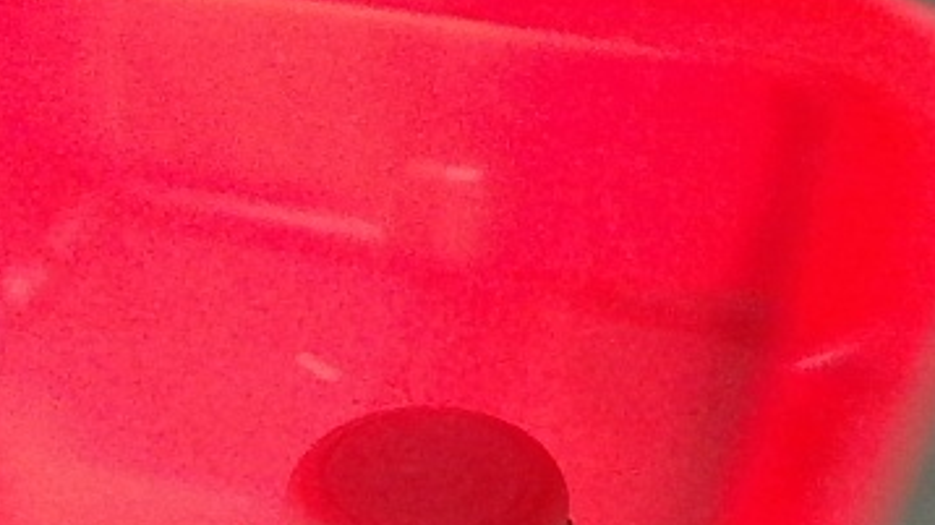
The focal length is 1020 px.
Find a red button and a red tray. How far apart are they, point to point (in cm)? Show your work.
Red button: pixel (427, 508), depth ≈ 13.7 cm
Red tray: pixel (74, 189), depth ≈ 22.5 cm
Offset in the image plane ≈ 9.7 cm
Depth offset = 22.5 − 13.7 = 8.8 cm
Total distance = √(offset in the image plane² + depth offset²) = √(9.7² + 8.8²) = 13.1 cm
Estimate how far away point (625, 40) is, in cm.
19.0
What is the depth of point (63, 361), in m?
0.253
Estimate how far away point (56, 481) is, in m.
0.277
